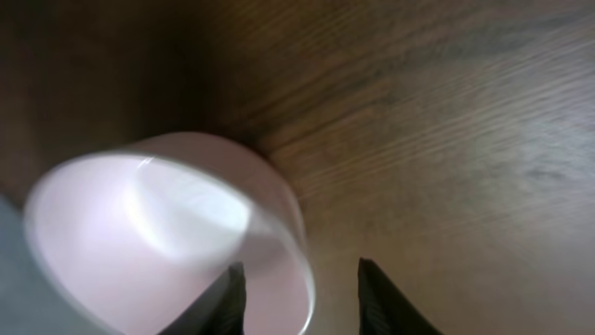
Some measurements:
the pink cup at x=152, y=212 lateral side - left
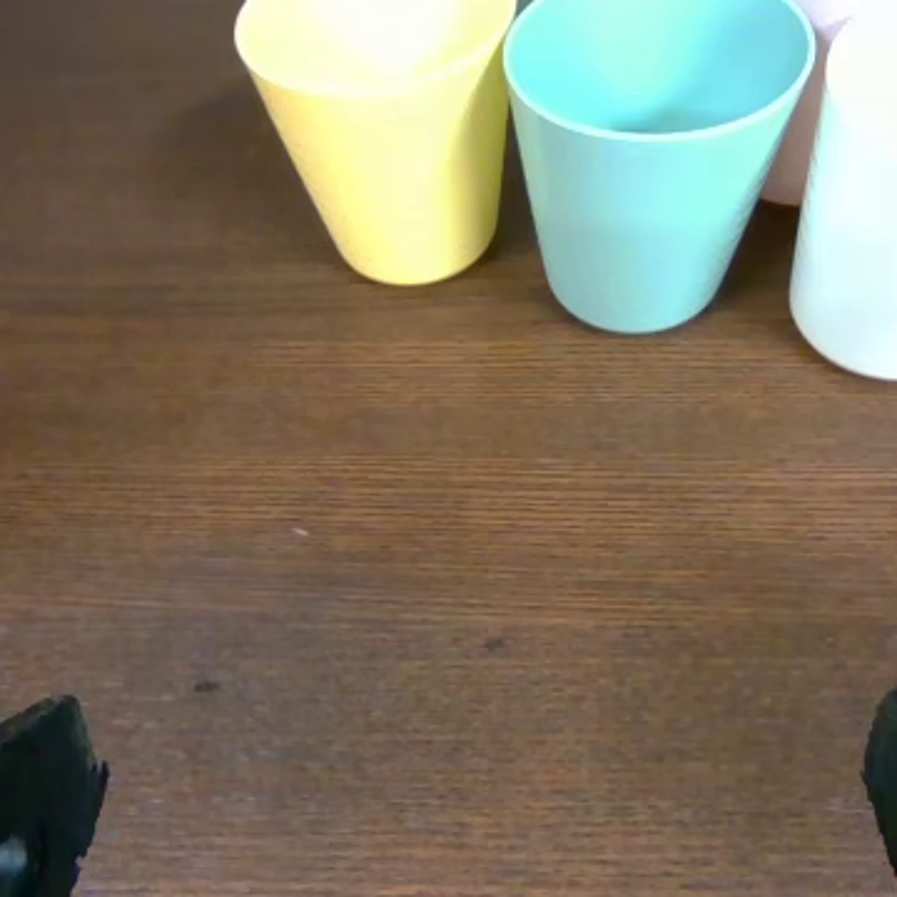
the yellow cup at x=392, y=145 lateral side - left
